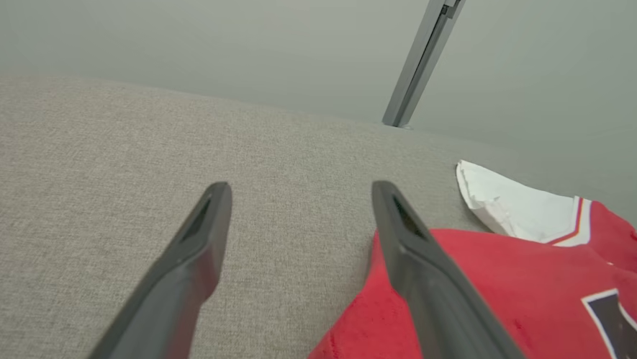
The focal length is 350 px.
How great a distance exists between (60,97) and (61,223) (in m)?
0.179

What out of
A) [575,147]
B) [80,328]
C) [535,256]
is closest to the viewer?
[80,328]

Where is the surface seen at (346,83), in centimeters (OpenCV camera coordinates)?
(5.4, -18.3, 67.5)

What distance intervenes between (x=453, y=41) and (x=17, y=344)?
719 mm

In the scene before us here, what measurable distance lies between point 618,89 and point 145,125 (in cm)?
93.2

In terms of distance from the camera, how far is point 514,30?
654 millimetres

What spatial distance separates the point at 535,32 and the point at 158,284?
797mm

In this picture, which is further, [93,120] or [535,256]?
[93,120]

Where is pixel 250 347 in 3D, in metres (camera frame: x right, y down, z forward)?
(-0.033, 0.079, 0.175)

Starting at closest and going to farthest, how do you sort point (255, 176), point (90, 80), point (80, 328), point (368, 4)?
point (80, 328)
point (255, 176)
point (90, 80)
point (368, 4)

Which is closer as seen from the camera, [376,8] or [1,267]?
[1,267]

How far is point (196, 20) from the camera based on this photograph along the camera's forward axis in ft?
1.852

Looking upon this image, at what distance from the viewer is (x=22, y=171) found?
224mm

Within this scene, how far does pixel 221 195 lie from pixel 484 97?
0.763 meters

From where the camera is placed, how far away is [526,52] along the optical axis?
684mm

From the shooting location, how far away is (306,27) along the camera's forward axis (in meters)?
0.596

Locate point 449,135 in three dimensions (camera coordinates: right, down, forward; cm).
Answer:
(29.0, -9.7, 79.0)

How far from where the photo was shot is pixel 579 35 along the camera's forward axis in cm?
66.8

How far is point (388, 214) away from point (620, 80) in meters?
0.930

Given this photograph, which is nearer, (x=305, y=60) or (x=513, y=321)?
(x=513, y=321)

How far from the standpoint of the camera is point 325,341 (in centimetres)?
16.0

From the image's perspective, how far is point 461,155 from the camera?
409mm

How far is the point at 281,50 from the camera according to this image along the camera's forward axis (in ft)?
2.019
